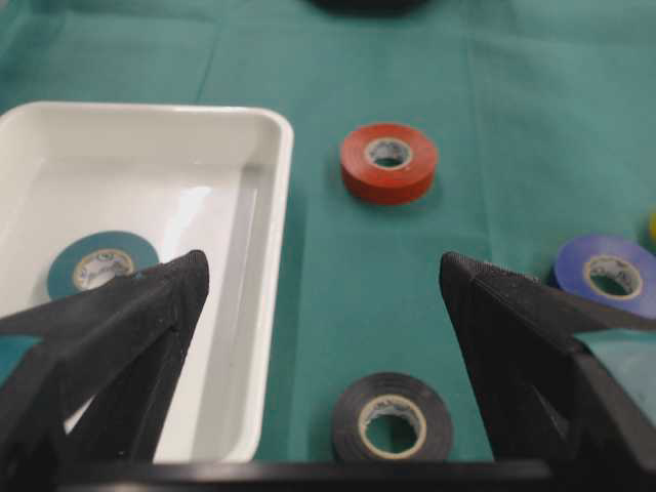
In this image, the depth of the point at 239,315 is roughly 42.7 cm.
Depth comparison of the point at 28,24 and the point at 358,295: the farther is the point at 28,24.
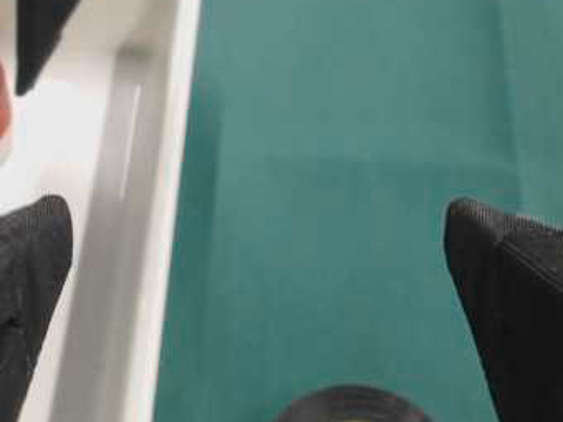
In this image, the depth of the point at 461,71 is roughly 51.6 cm.
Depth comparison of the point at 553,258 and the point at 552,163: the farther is the point at 552,163.
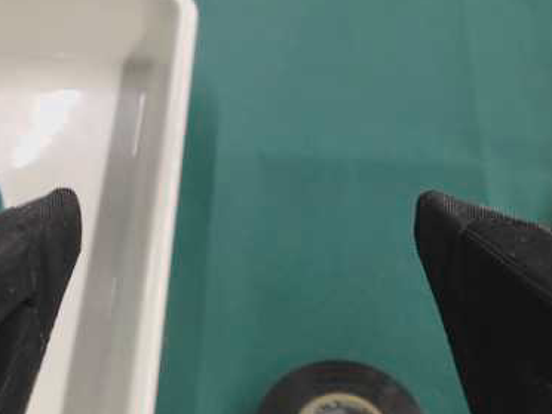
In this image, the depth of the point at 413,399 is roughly 37.6 cm.
